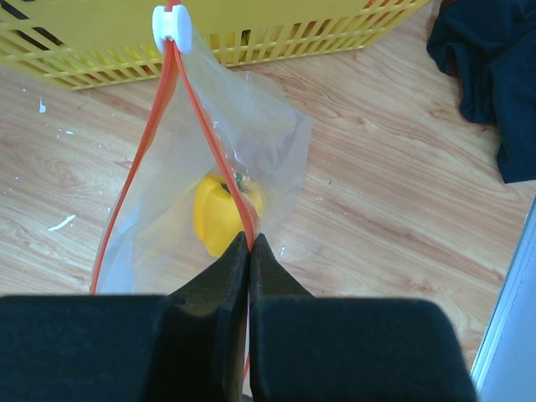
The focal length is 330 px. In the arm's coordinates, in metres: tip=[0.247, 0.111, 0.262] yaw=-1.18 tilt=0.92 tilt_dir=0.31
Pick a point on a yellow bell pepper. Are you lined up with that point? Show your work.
Yellow bell pepper: at (216, 217)
Going straight down, the gripper lands at: (237, 224)
Gap right in the image ≈ -0.023 m
Gap up in the image ≈ 0.010 m
Image right, in the arm's axes = (cos(yaw), sin(yaw)) = (cos(-1.18), sin(-1.18)) = (0.381, -0.925)
Image up, in the arm's axes = (-sin(yaw), cos(yaw)) = (0.925, 0.381)
Move = gap right * image right + gap up * image up = -0.023 * (0.381, -0.925) + 0.010 * (0.925, 0.381) = (0.000, 0.025) m
Goal = tip + move = (0.247, 0.111) + (0.000, 0.025) = (0.247, 0.136) m
Length of the move = sqrt(0.000^2 + 0.025^2) = 0.025 m
Lined up (within 0.02 m)? 0.025 >= 0.02, so no
